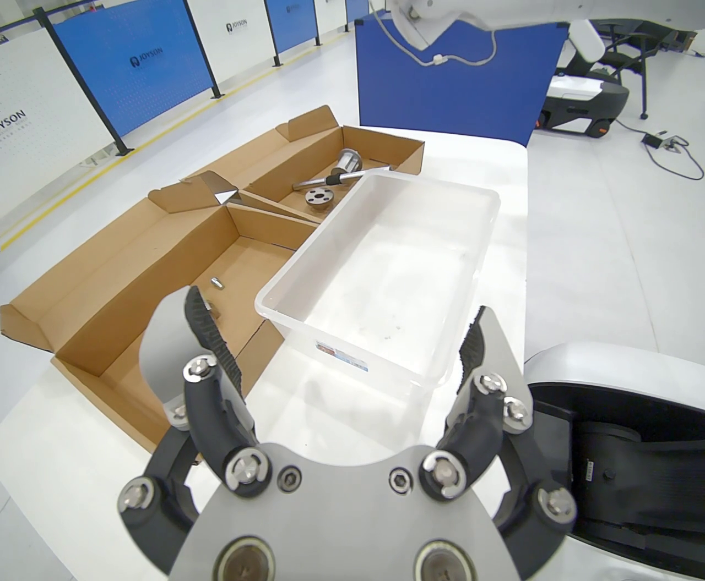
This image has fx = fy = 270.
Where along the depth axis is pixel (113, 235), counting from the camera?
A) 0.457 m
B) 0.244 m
A) 0.457 m

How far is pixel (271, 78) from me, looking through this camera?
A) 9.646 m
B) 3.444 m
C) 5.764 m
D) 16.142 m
B) 3.444 m

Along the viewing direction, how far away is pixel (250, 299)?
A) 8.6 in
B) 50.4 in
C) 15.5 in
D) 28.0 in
C) 15.5 in

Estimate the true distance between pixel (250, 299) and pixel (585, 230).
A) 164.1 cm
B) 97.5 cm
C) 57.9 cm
A) 164.1 cm

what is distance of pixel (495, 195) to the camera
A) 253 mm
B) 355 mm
B) 355 mm

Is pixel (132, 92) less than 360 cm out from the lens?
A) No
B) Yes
B) Yes

